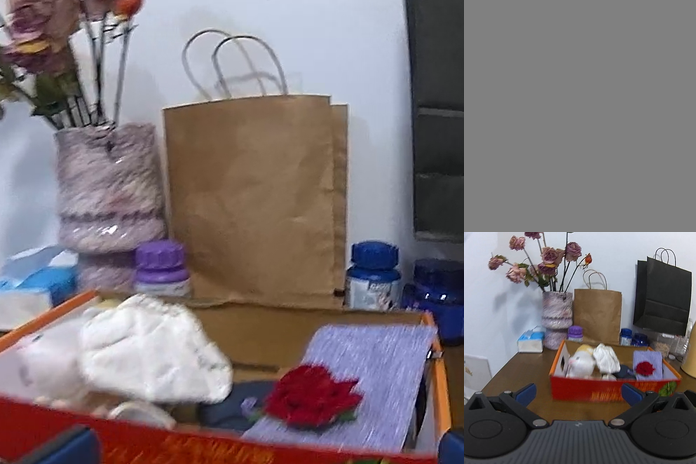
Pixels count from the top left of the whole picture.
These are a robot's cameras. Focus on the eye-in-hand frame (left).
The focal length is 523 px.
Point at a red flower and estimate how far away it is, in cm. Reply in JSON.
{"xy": [312, 399], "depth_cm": 31.2}
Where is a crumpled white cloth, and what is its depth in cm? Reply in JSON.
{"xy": [151, 357], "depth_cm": 34.7}
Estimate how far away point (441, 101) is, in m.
0.443
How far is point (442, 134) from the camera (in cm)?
45.0
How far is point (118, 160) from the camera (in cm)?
54.0
